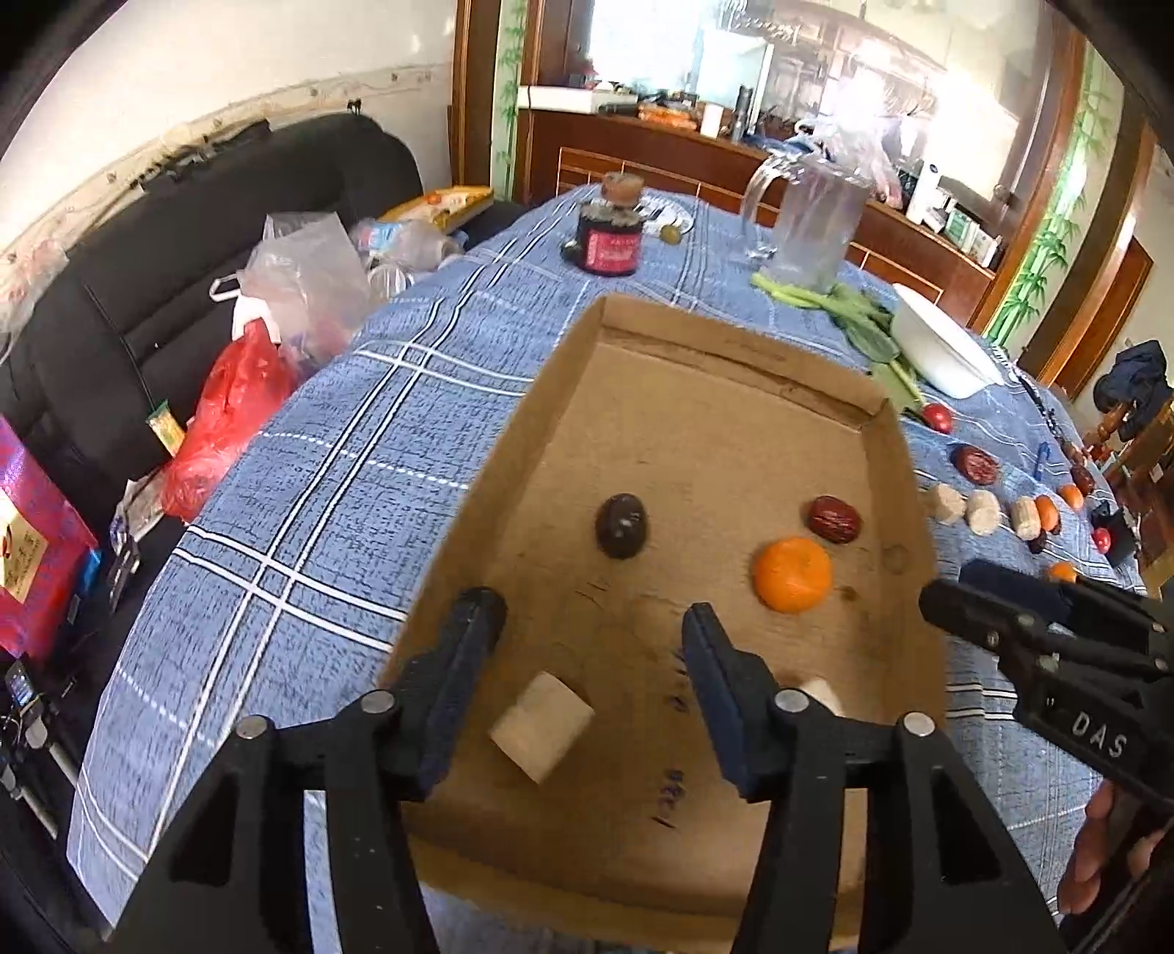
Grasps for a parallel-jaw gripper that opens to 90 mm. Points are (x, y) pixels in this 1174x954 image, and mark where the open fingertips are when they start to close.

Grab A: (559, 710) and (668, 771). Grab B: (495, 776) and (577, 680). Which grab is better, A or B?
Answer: B

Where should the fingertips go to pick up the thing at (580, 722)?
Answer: [[492, 690], [592, 770]]

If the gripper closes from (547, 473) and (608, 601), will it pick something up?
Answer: No

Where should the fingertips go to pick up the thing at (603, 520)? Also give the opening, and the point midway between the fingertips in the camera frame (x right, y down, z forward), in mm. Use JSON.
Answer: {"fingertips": [[571, 518], [669, 550]], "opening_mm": 45, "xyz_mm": [15, 18, 194]}

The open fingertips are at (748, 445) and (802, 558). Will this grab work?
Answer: No

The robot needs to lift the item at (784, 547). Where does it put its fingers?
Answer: [[744, 542], [823, 630]]

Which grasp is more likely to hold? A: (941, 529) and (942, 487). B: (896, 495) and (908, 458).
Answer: A

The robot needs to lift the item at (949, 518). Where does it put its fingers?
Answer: [[908, 477], [972, 535]]

